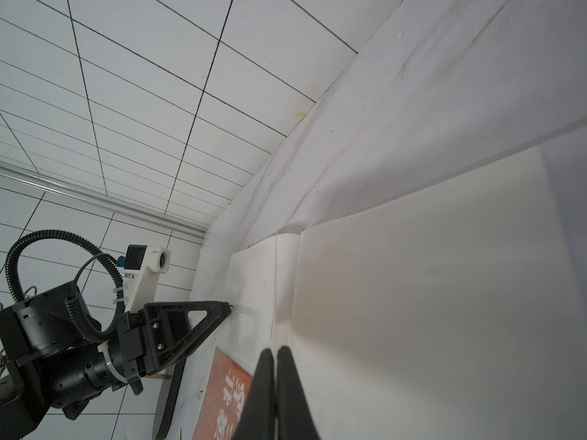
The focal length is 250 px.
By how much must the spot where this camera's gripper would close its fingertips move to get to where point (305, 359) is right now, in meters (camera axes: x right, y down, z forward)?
(0.015, 0.048, 0.093)

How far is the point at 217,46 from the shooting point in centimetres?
29.2

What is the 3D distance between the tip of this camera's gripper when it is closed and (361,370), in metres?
0.075

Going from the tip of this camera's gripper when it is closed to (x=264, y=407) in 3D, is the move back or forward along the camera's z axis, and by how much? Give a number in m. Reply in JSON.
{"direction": "back", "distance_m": 0.030}

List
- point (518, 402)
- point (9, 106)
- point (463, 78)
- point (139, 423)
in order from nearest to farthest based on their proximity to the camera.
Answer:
point (518, 402)
point (463, 78)
point (9, 106)
point (139, 423)

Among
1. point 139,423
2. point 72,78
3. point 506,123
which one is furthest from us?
point 139,423

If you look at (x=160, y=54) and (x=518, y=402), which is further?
(x=160, y=54)

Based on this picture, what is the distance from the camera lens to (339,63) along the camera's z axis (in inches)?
11.70

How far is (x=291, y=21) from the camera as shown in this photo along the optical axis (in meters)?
0.263

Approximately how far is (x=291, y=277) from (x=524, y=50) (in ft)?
0.662

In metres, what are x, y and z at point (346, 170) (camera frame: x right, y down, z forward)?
(0.046, -0.041, 0.223)

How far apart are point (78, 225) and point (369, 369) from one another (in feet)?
2.699

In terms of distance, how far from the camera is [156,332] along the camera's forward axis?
25.6cm

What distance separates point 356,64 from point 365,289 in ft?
0.726

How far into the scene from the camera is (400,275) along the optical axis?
145 millimetres

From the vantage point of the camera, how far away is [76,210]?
2.149 ft

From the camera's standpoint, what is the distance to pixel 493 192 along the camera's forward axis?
0.118 meters

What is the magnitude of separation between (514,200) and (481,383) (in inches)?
2.76

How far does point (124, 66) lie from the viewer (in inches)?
12.83

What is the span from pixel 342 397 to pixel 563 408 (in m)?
0.099

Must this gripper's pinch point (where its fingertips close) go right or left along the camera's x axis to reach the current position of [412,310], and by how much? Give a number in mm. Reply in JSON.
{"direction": "right", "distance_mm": 67}

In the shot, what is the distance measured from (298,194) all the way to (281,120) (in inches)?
5.73

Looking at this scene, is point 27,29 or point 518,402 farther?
point 27,29

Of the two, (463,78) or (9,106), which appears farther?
(9,106)

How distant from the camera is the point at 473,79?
0.471 feet

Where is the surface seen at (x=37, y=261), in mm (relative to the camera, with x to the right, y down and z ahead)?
(-654, 98, 582)

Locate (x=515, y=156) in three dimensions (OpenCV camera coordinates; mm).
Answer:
(96, -26, 115)
